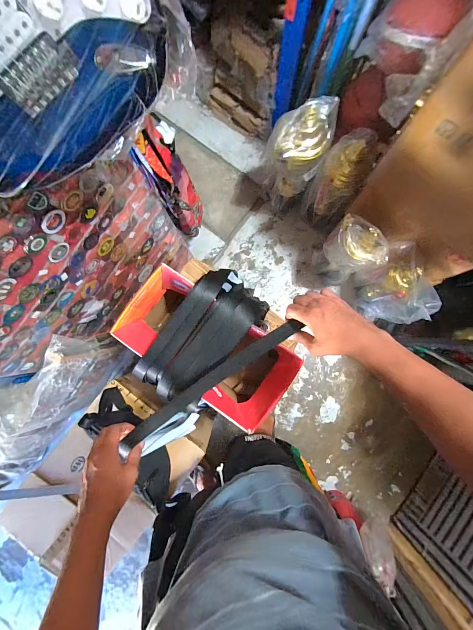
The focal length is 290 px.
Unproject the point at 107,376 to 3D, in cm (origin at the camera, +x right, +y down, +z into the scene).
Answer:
(-48.7, 23.3, 109.0)

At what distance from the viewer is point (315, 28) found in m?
1.049

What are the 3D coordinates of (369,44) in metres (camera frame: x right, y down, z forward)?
(0.395, -0.802, 0.857)

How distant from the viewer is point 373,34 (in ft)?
2.762

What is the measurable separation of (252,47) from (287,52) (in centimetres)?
14.1

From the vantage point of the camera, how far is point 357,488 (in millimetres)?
1343

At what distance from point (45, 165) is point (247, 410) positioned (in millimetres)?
655

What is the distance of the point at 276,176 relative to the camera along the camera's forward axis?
128.9cm

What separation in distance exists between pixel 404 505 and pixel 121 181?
5.482 ft

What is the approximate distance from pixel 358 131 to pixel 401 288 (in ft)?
1.788

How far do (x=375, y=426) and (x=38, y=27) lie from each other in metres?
1.589

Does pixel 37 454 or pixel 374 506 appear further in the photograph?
pixel 374 506

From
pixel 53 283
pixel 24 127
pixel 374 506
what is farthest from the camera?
pixel 374 506

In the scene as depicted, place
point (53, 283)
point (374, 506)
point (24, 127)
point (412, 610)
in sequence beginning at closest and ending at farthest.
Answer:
point (24, 127) → point (53, 283) → point (412, 610) → point (374, 506)

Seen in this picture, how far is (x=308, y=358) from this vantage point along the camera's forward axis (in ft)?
4.557

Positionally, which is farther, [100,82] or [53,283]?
[53,283]

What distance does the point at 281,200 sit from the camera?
1.341 m

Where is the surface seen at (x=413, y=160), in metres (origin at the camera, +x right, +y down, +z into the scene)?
(0.483, -0.423, 0.790)

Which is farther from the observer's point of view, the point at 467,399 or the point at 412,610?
the point at 412,610

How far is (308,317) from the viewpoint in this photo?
475 mm

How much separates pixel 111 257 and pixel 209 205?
80.0cm

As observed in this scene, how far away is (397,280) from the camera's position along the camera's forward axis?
41.18 inches

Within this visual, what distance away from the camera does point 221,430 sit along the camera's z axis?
1414 millimetres
